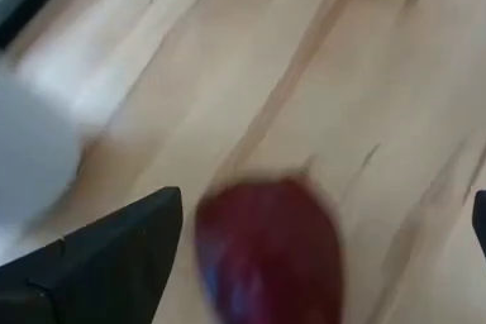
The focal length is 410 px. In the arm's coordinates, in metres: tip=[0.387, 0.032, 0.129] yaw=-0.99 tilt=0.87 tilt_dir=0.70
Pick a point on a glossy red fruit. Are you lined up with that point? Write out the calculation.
Glossy red fruit: pixel (267, 239)
Where the gripper would land, going straight down: (343, 268)
Offset right in the picture ≈ -0.031 m
Offset up in the picture ≈ 0.008 m
Picture right, in the arm's axes = (cos(yaw), sin(yaw)) = (cos(-0.99), sin(-0.99)) = (0.549, -0.836)
Picture up, in the arm's axes = (-sin(yaw), cos(yaw)) = (0.836, 0.549)
Move = offset right × picture right + offset up × picture up = -0.031 × (0.549, -0.836) + 0.008 × (0.836, 0.549) = (-0.010, 0.030) m
New position = tip + move = (0.387, 0.032) + (-0.010, 0.030) = (0.377, 0.062) m
Length of the move = √((-0.010)² + 0.030²) = 0.032 m
Lined up (within 0.02 m)? 0.032 ≥ 0.02, so no
